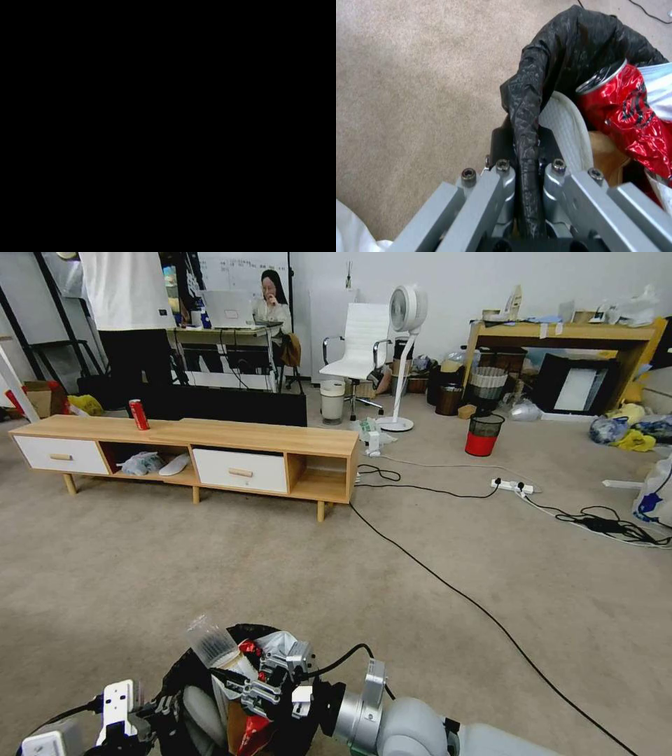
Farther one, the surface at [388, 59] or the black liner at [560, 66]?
surface at [388, 59]
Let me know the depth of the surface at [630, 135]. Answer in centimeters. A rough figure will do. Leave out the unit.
15
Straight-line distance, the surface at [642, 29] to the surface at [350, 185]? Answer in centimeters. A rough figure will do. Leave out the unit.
152
